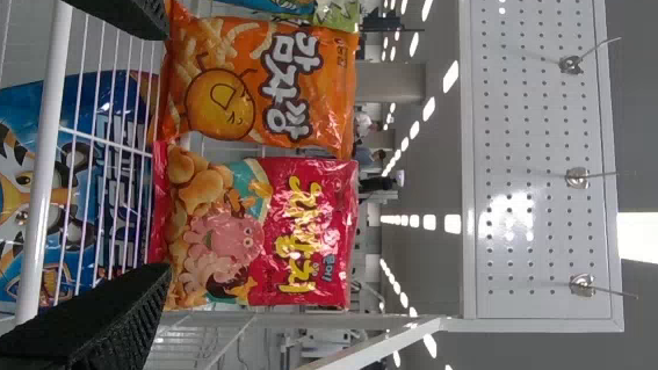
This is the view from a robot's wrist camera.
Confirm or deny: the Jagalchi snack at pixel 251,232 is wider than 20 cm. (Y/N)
N.
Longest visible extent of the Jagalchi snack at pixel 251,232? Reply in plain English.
That's around 22.8 cm.
